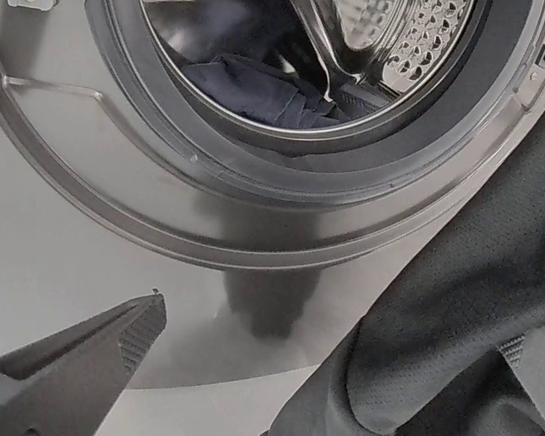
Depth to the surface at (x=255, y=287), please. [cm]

Maybe 29.4 centimetres.

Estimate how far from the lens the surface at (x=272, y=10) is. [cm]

It's 39.6 centimetres away.

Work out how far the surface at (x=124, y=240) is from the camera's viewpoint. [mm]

The depth is 221 millimetres.

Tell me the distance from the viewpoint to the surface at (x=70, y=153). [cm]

It's roughly 18.1 centimetres from the lens.

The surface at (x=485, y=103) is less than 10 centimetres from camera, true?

Nope.

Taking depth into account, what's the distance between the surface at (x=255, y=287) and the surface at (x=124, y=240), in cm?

Roughly 11.8 centimetres in a straight line.

